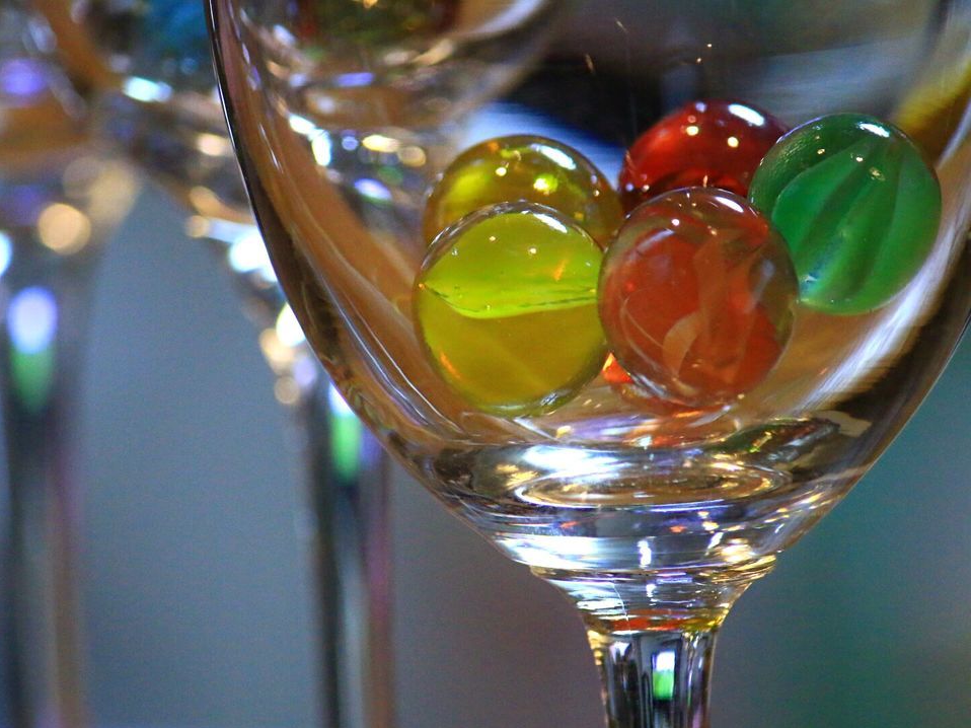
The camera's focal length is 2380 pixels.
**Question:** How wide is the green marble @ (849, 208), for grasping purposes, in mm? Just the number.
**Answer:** 16

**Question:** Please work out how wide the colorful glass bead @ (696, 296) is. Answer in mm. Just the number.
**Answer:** 15

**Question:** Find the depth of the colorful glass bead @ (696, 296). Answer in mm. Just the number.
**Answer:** 185

